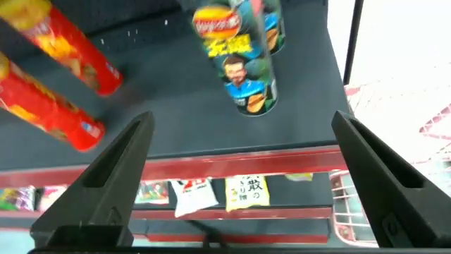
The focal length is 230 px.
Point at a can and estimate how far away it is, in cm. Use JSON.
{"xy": [32, 16], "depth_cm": 34.0}
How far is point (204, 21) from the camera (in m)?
0.214
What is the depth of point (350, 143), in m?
0.105
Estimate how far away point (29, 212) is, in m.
0.834
